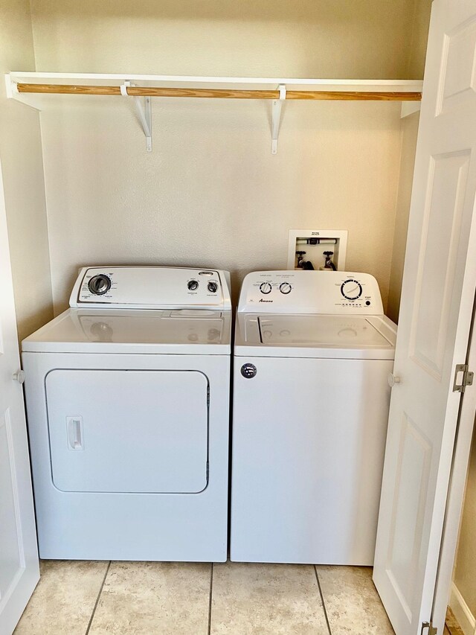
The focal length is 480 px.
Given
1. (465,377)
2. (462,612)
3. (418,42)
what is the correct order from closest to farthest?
(465,377) → (462,612) → (418,42)

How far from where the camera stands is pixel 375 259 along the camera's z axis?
8.03 feet

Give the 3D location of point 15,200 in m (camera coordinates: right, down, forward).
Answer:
(-0.91, -0.48, 1.98)

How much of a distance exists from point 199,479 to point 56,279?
1253 millimetres

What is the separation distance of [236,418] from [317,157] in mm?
1320

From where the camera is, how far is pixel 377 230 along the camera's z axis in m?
2.41

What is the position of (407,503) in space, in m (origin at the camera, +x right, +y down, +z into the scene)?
(0.56, 0.61, 1.58)

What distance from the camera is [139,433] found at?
181 centimetres

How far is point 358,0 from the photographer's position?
7.09 feet

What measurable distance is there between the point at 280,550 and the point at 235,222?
4.87 feet

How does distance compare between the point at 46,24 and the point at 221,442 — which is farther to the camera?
the point at 46,24

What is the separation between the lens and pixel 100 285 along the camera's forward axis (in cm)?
227

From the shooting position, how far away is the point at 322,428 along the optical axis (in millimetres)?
1808

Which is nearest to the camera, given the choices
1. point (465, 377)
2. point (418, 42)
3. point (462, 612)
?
point (465, 377)

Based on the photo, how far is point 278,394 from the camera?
5.80 ft

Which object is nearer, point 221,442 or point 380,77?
point 221,442

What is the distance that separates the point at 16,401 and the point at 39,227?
921 mm

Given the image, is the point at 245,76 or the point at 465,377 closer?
the point at 465,377

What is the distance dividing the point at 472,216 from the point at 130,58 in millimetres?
1743

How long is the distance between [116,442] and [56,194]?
126cm

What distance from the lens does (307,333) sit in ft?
6.34

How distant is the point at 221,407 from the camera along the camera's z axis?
1.78m

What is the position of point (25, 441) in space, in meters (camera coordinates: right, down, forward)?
(-0.77, 0.45, 1.75)
